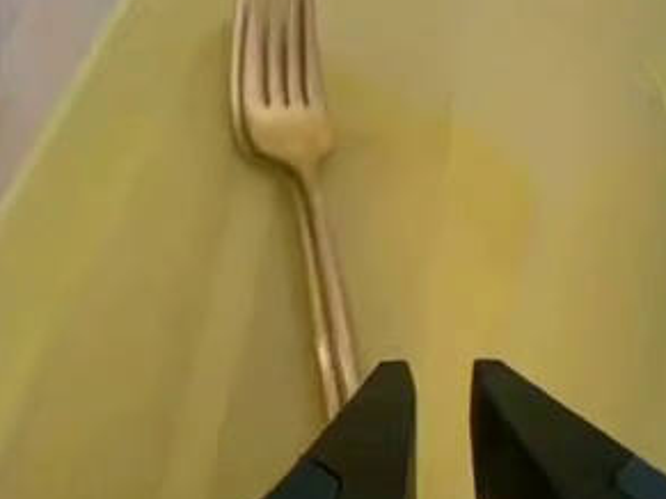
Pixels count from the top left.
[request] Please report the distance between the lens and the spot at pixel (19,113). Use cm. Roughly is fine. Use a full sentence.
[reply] Measured from the camera, the spot at pixel (19,113) is 18 centimetres away.
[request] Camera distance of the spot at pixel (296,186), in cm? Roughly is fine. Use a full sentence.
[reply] The picture puts the spot at pixel (296,186) at a depth of 19 centimetres.
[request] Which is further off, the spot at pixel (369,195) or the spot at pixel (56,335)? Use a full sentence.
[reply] Depth comparison of the spot at pixel (369,195) and the spot at pixel (56,335): the farther is the spot at pixel (369,195).
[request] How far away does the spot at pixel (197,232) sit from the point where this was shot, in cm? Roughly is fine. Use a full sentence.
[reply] From where the picture was taken, the spot at pixel (197,232) is about 19 centimetres away.
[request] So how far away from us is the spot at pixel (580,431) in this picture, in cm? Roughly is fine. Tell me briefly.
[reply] The depth of the spot at pixel (580,431) is 8 centimetres.
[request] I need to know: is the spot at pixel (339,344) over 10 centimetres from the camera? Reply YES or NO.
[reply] YES
